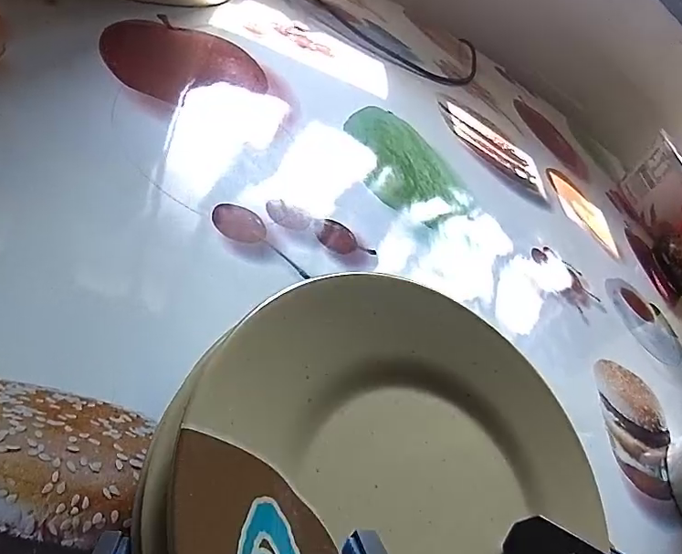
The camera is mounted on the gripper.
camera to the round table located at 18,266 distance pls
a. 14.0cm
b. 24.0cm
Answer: a. 14.0cm
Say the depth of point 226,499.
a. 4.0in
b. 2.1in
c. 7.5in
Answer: a. 4.0in
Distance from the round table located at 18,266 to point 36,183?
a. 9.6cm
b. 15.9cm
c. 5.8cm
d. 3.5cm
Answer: d. 3.5cm
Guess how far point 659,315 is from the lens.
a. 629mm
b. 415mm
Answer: b. 415mm
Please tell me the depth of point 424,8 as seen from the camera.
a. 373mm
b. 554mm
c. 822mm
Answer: b. 554mm
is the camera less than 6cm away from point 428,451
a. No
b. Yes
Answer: a. No
